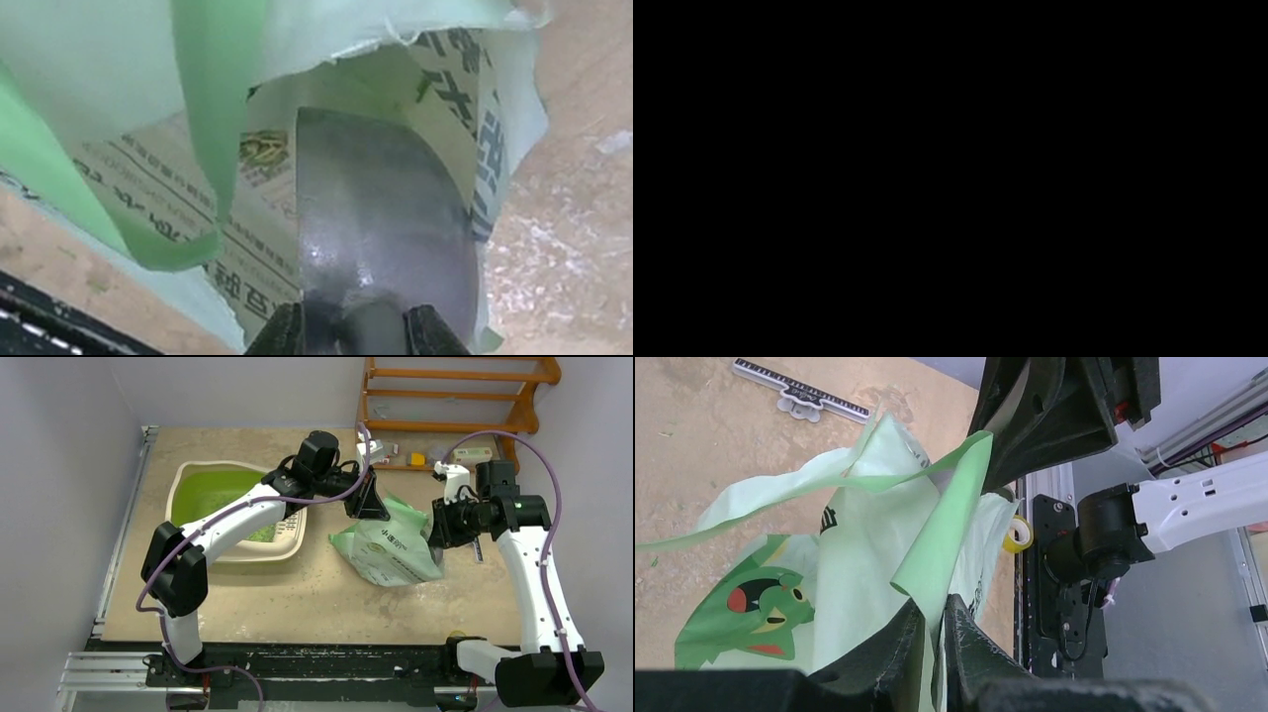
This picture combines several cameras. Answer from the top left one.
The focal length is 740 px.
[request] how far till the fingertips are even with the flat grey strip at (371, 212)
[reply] 1.3 cm more.
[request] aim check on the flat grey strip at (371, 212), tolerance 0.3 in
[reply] No
